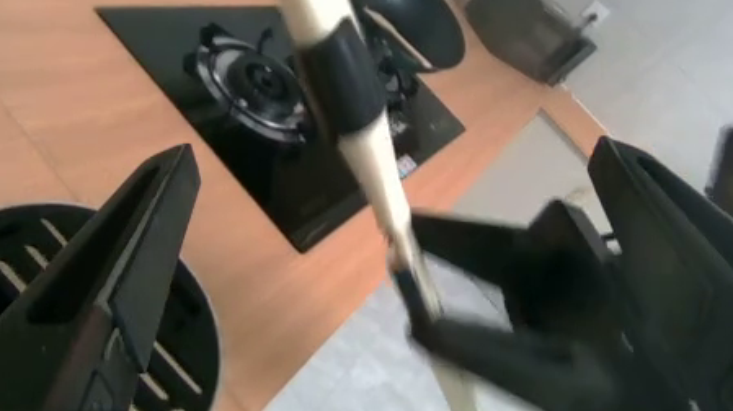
> Can you see whether the black hob at x=271, y=88 or the dark pan at x=405, y=8 is farther from the camera? Tell me briefly.
The farther one is the dark pan.
> Can you tell how far pixel x=111, y=98 is from the camera? Round it. Tell me briefly.
Depth: 56 centimeters.
> distance camera pixel x=541, y=181
Round it. Tell me briefly.
139 centimeters.
> Is the separation between pixel x=550, y=56 and the camera under 90 centimeters? (Y/N)
N.
> If you stretched a string from the black hob at x=271, y=88 straight to the dark pan at x=405, y=8, how long would it be? Round it. Tell me briefly.
It comes to 42 centimeters.
> Depth to pixel x=276, y=93, please. Round it. Tell me briefly.
Roughly 69 centimeters from the viewpoint.
> If I'm looking through this camera, how far away is pixel x=702, y=67? Round it. Tell me briefly.
146 centimeters, roughly.
